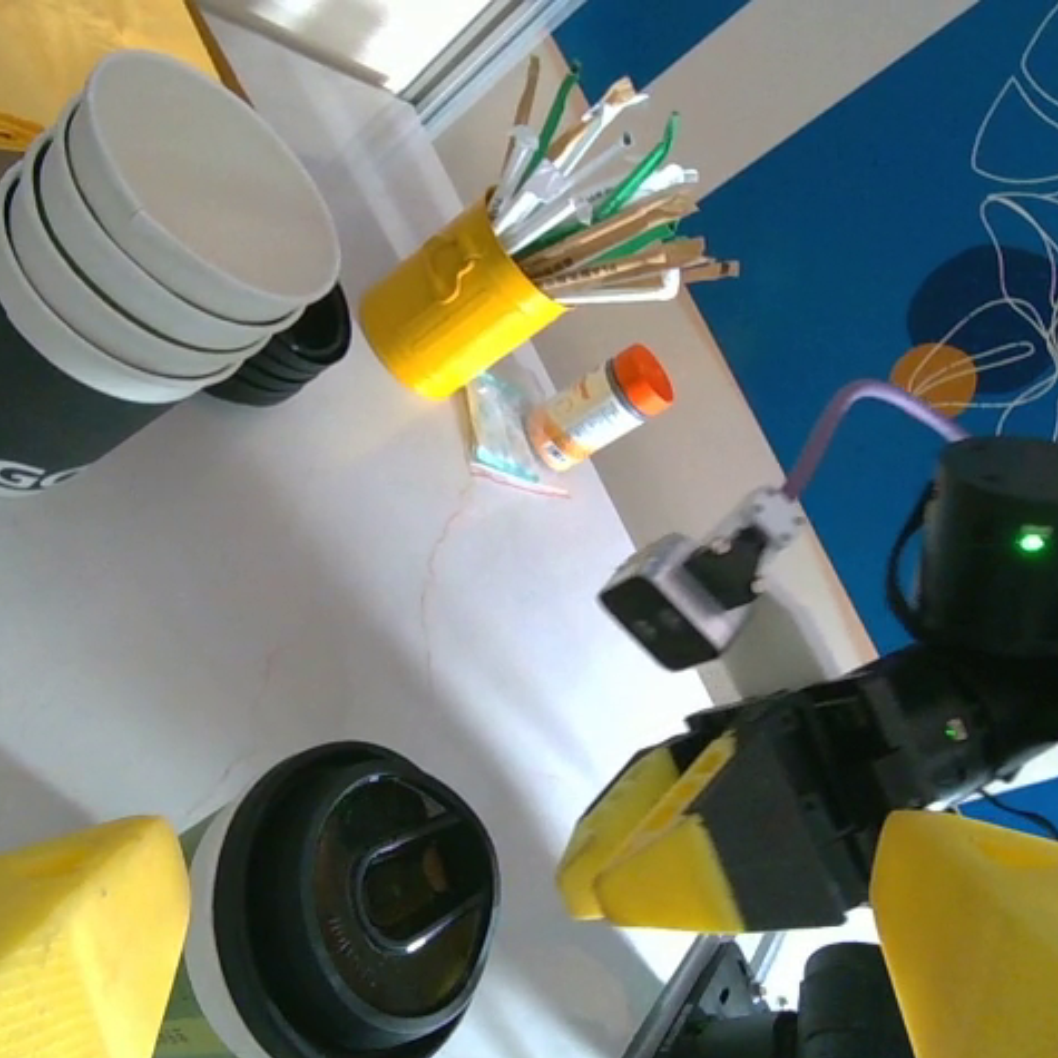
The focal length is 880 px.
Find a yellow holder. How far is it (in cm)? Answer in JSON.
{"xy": [455, 306], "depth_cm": 54.1}
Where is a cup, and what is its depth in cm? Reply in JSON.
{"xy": [188, 179], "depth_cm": 25.0}
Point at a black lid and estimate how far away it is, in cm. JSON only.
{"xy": [357, 878], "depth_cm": 22.6}
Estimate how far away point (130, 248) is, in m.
0.24
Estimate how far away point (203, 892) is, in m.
0.22
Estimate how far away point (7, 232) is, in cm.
25.4
